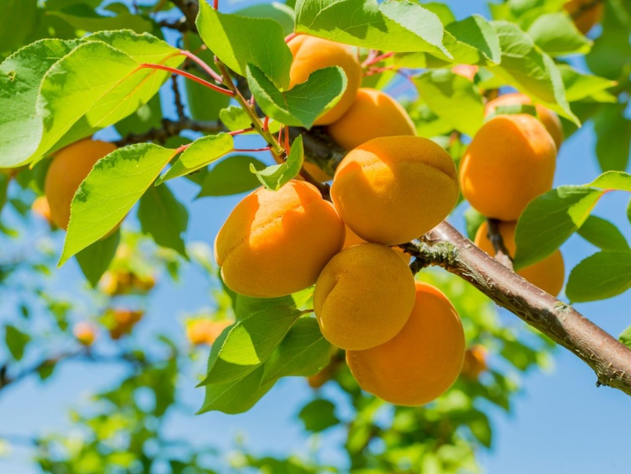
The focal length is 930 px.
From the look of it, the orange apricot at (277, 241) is three hundred forty-six millimetres from the camera.
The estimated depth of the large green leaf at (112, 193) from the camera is three hundred forty-six millimetres.
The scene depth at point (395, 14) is three hundred twenty-eight millimetres.
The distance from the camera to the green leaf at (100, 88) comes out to three hundred thirty millimetres.
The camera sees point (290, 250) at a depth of three hundred forty-nine millimetres.
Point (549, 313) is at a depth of three hundred sixty-one millimetres.
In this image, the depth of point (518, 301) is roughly three hundred sixty-nine millimetres.
